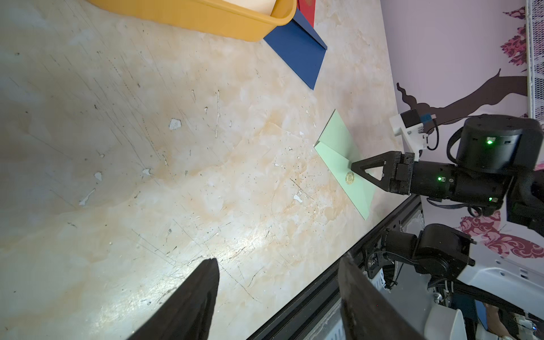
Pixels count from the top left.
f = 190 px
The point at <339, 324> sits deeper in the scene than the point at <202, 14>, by 0.146 m.
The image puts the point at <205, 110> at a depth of 0.233 m.
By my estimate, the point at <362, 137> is 0.464 m from the camera.
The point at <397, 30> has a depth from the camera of 0.644 m.
